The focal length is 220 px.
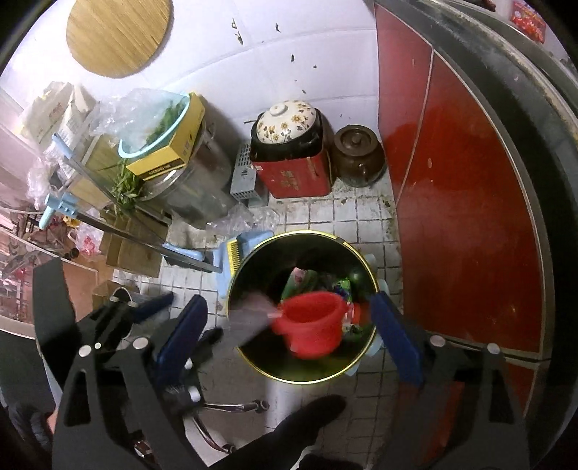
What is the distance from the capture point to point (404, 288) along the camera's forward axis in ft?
1.950

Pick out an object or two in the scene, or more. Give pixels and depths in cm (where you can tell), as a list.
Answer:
- red plastic cup [310, 325]
- floral-lidded pot [289, 158]: 69.7 cm
- brown jar [357, 155]: 70.6 cm
- yellow box [173, 158]: 60.0 cm

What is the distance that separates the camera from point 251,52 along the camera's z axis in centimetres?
52.4

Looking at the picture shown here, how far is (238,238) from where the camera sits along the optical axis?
0.876 meters

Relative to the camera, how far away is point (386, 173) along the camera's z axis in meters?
0.862

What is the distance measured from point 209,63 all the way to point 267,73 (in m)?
0.210

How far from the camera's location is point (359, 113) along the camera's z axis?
0.762m

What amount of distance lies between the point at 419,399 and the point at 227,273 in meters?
0.828

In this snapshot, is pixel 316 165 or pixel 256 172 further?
pixel 256 172

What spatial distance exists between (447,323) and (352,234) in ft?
1.897

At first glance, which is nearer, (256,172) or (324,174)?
(324,174)

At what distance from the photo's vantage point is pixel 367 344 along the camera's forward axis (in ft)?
0.890

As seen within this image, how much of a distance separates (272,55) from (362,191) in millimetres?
633

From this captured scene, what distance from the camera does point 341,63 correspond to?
552 millimetres

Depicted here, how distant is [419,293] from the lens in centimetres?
44.0

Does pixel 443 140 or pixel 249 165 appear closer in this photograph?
pixel 443 140

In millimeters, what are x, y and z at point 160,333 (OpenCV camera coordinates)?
(-55, 40, 75)

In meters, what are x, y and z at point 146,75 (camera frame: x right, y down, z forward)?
(-0.552, -0.619, 0.535)
